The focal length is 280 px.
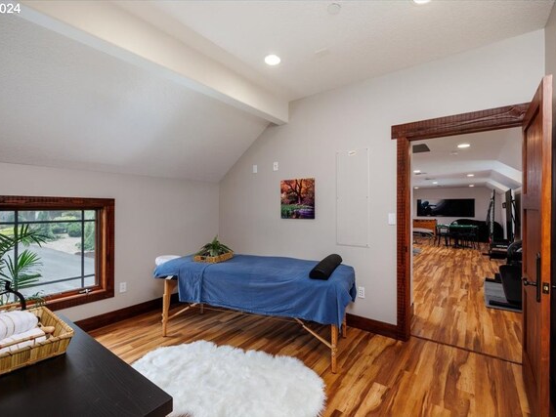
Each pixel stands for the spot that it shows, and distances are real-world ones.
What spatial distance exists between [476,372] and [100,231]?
154 inches

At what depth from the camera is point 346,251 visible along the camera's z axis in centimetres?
307

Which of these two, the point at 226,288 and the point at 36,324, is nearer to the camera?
the point at 36,324

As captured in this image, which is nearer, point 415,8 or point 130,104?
point 415,8

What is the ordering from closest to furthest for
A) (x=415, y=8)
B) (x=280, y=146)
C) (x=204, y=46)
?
(x=415, y=8) → (x=204, y=46) → (x=280, y=146)

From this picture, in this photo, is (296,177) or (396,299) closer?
(396,299)

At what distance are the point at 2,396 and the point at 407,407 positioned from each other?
2059 mm

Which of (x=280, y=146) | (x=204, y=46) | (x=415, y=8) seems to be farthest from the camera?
(x=280, y=146)

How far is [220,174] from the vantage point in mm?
4236

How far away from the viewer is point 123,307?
3338mm

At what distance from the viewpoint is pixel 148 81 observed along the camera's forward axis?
8.11ft

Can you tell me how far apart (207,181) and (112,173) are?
129 cm

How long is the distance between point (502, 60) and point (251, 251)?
336cm

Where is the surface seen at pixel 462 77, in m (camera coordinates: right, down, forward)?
(1.65, -1.17, 2.41)

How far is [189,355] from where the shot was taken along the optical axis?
244 cm

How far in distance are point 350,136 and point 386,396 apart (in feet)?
7.89

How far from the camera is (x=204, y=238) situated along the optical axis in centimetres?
426

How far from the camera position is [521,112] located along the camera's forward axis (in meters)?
2.15

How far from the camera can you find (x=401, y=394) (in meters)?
1.92

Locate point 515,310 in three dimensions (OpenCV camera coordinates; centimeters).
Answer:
(297, 127, 335)

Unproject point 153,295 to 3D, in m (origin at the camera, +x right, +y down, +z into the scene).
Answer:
(-1.60, 1.13, 3.65)

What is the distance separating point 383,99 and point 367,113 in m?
0.20

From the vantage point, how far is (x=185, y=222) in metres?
4.00
